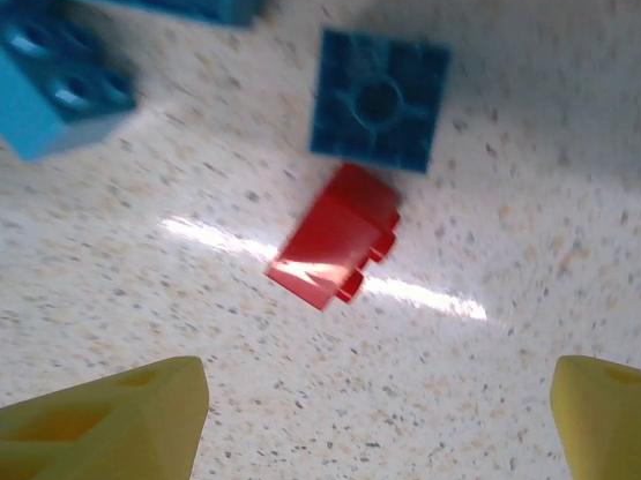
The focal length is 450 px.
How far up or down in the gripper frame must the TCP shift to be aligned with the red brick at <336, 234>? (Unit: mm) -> 15mm up.
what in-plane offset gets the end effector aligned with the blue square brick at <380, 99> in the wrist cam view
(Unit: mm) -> 1mm to the right, then 47mm up.
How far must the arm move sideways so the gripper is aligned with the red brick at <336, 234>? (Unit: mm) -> 10mm to the left.
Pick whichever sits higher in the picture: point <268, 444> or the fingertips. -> The fingertips.
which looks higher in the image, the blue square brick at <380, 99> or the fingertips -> The blue square brick at <380, 99>.
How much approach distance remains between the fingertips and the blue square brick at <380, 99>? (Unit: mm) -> Around 47mm.
